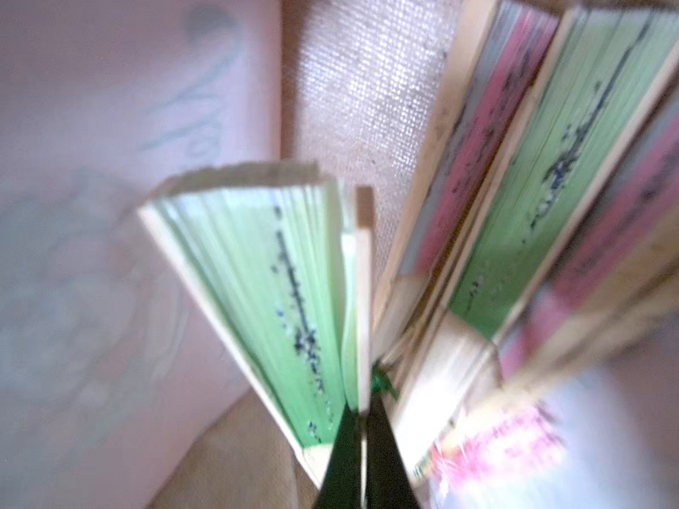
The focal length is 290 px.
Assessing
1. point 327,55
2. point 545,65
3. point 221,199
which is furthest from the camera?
point 327,55

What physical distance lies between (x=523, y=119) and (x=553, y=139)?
0.011 m

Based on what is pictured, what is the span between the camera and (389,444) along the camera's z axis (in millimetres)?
73

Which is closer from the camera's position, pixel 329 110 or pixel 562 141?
pixel 562 141

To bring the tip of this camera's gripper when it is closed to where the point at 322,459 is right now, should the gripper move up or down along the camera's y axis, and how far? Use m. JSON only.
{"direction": "down", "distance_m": 0.025}

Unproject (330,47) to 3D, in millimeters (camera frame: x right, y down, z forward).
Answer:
(-3, -70, 103)

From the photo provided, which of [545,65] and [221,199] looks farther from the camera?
[545,65]

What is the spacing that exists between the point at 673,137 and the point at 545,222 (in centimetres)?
3.6

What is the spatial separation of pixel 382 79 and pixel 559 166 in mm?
66

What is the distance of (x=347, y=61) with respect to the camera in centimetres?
10.3

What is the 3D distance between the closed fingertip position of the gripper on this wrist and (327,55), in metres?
0.119

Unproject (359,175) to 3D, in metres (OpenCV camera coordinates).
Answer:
(0.009, -0.032, 0.122)

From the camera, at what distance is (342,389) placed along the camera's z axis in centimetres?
9.3

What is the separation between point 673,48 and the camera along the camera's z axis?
6.6cm

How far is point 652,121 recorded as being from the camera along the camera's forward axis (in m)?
0.073

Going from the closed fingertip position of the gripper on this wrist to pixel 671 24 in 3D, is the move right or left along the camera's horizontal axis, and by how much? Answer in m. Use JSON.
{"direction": "right", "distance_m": 0.075}

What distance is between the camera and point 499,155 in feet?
0.307

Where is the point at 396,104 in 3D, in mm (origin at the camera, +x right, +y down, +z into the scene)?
(22, -52, 105)

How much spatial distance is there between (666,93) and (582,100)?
0.061ft

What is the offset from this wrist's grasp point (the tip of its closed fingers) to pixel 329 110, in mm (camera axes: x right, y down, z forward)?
(-10, -103, 18)

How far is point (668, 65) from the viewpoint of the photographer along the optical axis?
6.7 cm

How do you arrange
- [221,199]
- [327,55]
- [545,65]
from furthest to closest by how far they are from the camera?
[327,55] > [545,65] > [221,199]

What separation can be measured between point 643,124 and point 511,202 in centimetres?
3.7

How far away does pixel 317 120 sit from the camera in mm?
116

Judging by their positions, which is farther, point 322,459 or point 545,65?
point 322,459

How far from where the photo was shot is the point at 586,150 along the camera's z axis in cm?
8.2
